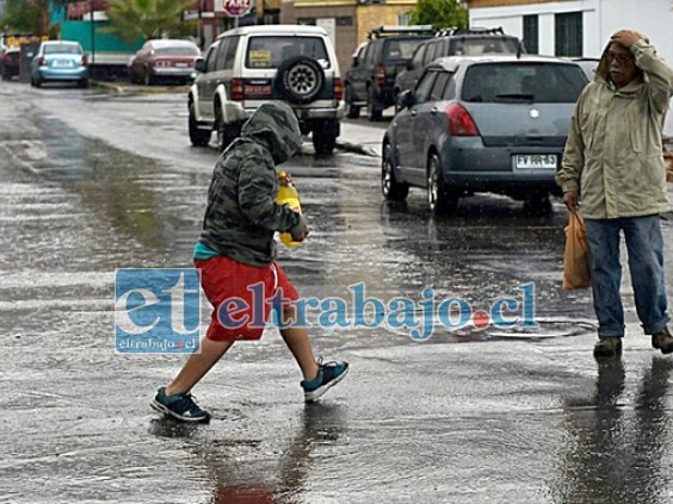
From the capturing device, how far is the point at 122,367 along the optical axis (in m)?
9.08

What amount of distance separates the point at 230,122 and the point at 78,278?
12.2 m

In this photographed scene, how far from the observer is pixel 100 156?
25550 millimetres

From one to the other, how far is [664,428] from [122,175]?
15085mm

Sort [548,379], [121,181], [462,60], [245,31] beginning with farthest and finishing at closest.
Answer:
[245,31] > [121,181] > [462,60] > [548,379]

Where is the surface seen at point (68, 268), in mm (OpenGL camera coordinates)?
(-2014, -126, -13149)

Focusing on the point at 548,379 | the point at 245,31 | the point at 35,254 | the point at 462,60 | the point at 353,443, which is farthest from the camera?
the point at 245,31

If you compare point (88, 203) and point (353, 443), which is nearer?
point (353, 443)

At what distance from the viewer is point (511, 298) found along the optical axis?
11450 millimetres

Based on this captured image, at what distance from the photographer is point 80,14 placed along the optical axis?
79582 mm

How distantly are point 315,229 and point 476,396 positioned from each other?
7.66 meters

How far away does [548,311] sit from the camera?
10.9 meters

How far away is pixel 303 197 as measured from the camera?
1919 cm

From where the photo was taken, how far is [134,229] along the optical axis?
15.7 m

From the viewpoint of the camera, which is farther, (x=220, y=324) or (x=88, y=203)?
(x=88, y=203)

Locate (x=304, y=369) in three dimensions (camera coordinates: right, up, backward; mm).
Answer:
(-146, -546, -8093)

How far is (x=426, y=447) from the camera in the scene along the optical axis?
7201 mm

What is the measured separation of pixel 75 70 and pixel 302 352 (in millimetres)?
50227

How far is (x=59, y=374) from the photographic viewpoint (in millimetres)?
8870

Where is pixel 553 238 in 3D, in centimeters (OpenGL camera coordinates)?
(185, 11, -1498)

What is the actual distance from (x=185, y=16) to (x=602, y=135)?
6550cm

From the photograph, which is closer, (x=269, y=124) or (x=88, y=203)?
(x=269, y=124)

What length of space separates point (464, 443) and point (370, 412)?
772 millimetres
